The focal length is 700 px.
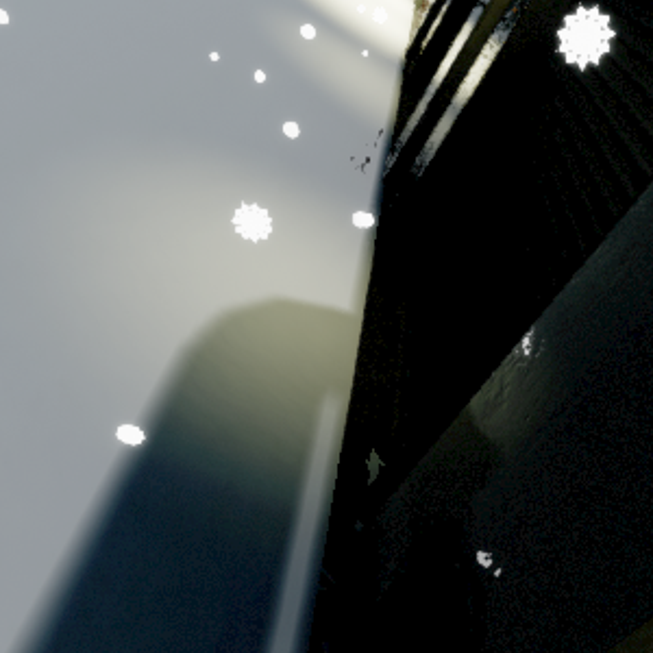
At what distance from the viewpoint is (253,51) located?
10.7 meters

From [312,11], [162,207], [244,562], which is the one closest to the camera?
[244,562]

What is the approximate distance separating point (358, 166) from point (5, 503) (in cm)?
675

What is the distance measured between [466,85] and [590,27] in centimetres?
683

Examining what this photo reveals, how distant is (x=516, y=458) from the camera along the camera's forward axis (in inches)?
91.0

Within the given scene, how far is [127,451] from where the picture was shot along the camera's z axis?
4.01m

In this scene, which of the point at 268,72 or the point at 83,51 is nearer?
the point at 83,51

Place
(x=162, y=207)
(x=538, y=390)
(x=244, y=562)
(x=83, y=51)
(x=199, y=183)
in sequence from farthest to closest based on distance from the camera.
(x=83, y=51) → (x=199, y=183) → (x=162, y=207) → (x=244, y=562) → (x=538, y=390)

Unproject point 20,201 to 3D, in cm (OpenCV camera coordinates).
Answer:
(-206, -83, 533)

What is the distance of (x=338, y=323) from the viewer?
20.0 feet

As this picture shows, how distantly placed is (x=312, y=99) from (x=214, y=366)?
257 inches

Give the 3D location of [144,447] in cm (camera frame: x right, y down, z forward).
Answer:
(-100, 70, 409)

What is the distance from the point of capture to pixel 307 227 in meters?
7.23

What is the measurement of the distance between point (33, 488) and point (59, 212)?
8.16 ft

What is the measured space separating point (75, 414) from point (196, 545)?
1009mm

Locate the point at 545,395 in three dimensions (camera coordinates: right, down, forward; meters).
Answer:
(0.92, 0.29, 2.79)

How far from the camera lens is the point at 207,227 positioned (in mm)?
6283

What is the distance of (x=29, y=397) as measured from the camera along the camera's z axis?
13.2ft

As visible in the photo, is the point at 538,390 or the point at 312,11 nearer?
the point at 538,390

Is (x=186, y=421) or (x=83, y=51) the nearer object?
(x=186, y=421)

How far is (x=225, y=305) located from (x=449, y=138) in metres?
3.65

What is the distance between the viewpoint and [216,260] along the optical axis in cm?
596

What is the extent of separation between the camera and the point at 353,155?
9495 millimetres
